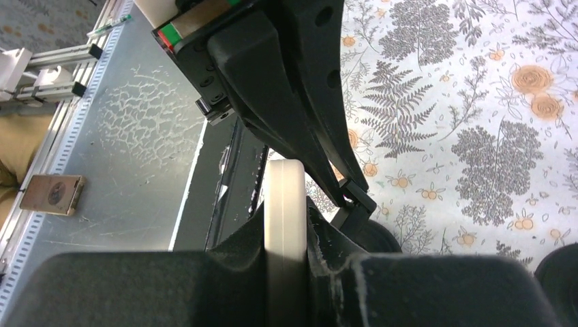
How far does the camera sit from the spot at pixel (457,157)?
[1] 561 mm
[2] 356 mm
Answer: 2
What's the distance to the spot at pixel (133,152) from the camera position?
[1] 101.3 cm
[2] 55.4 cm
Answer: 2
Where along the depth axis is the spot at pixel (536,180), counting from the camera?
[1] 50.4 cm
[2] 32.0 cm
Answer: 2
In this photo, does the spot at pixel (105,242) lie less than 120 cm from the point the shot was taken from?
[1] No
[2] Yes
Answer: 2
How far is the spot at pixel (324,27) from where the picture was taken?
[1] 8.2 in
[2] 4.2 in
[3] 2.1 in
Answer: 2
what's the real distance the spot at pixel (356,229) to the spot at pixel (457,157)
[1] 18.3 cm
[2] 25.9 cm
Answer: 2
